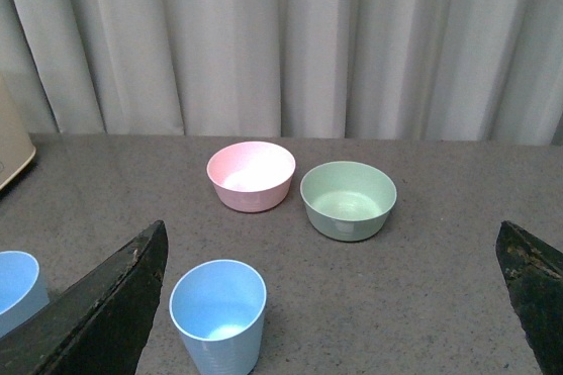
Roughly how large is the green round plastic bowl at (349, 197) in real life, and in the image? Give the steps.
Real size: about 11.4 cm
Edge pixels: (304, 201), (395, 201)
Apparent size = 395 - 304 = 91 px
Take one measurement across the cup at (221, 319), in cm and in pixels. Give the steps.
Real size: about 7.4 cm
Edge pixels: (172, 319), (263, 319)
Apparent size = 263 - 172 = 91 px
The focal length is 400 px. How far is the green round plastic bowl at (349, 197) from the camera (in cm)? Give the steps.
Depth = focal length * real size / apparent size = 400 * 11.4 / 91 = 50.1 cm
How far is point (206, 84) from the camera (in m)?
0.671
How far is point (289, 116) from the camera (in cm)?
72.2
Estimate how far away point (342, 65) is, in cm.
64.5
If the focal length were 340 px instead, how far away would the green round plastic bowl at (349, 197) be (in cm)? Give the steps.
Depth = focal length * real size / apparent size = 340 * 11.4 / 91 = 42.6 cm
